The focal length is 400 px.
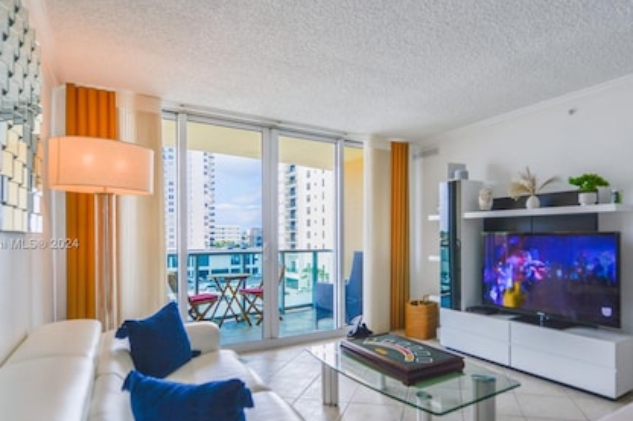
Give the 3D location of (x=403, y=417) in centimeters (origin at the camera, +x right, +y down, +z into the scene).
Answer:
(56, 131, 236)

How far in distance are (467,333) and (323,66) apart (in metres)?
2.59

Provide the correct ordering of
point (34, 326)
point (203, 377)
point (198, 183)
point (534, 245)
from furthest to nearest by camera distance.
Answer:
point (198, 183) → point (534, 245) → point (34, 326) → point (203, 377)

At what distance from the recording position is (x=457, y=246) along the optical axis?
145 inches

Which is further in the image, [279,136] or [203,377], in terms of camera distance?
[279,136]

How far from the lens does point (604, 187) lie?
2790 millimetres

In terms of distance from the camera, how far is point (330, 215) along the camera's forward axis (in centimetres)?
468

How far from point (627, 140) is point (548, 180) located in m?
0.65

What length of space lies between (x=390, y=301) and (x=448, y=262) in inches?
45.4

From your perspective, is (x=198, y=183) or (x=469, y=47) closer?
(x=469, y=47)

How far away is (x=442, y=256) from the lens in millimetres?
3812

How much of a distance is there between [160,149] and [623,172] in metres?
3.79

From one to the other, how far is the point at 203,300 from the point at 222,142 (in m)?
1.62

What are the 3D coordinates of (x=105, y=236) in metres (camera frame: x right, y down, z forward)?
(-1.46, 0.20, 3.05)

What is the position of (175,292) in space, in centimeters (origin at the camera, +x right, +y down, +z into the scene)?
(-131, 81, 397)

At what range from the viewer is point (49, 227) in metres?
2.95

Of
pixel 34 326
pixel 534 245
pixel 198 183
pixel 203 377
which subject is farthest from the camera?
pixel 198 183

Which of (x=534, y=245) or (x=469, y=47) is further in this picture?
(x=534, y=245)

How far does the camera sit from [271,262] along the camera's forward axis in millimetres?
4198

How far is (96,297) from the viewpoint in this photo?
325cm

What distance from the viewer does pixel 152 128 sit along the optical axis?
12.1 ft

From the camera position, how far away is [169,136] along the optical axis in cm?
404

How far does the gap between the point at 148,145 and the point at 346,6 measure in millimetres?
2198
